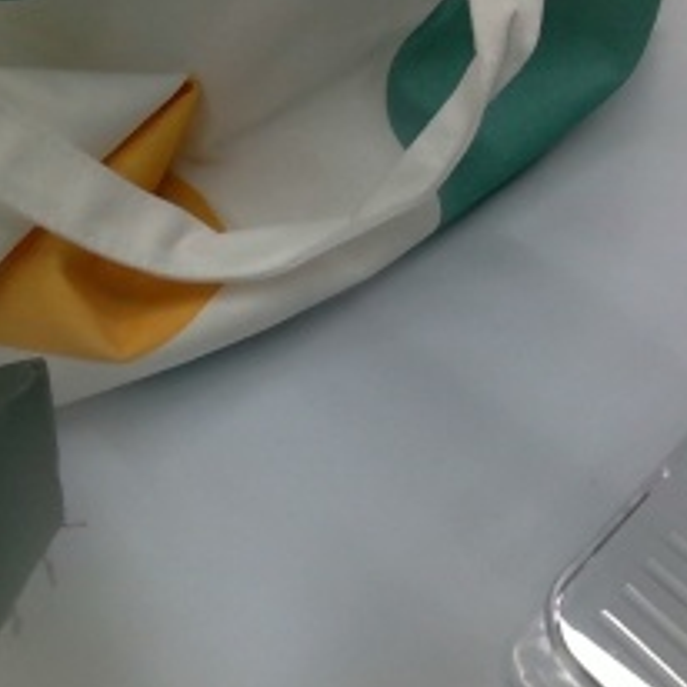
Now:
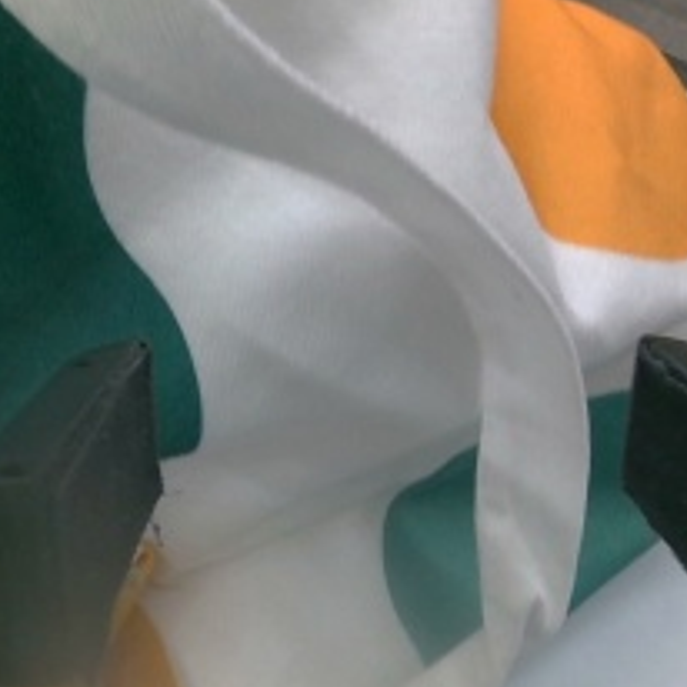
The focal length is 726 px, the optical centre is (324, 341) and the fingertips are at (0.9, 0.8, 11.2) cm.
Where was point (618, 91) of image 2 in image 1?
out of view
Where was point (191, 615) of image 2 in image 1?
[227, 178]
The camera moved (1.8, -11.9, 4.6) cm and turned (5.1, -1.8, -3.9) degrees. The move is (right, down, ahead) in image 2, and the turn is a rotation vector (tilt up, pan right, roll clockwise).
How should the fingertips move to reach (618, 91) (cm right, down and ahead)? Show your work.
Same point in image 1: out of view, so can't triangulate
Depth by eye ≈ 17.9 cm
Right of the camera = (x − centre x) × depth / focal length = (618 − 324) × 17.9 / 726 = 7.2 cm
Down from the camera = (y − centre y) × depth / focal length = (91 − 341) × 17.9 / 726 = -6.2 cm
Offset = (right, down, depth) − fingertips = (7.2, -6.2, 17.9) − (0.9, 0.8, 11.2) = (6.3, -7.0, 6.7) cm
Between the fingers? no
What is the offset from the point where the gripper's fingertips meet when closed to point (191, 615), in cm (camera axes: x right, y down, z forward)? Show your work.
Same point in image 1: (227, 178)
Lens distortion: small
With the camera's turn undone = (227, 178) rotated by (-5.1, 1.8, 3.9) degrees = (260, 240)
Disparity in y = 240 − 615 = -375 px
Pixels from centre = 240 − 341 = -101 px
Depth = (focal length × move down − pixels from centre × move ahead) / disparity = (726 × (-11.9) − (-101) × 4.6) / (-375) = (-8639.4 − (-464.6)) / (-375) = -8174.8 / (-375) = 21.8 cm
Right of the camera = (x − centre x) × depth / focal length = (191 − 324) × 21.8 / 726 = -4.0 cm
Down from the camera = (y − centre y) × depth / focal length = (615 − 341) × 21.8 / 726 = 8.2 cm
Offset = (right, down, depth) − fingertips = (-4.0, 8.2, 21.8) − (0.9, 0.8, 11.2) = (-4.9, 7.4, 10.6) cm
Between the fingers? no
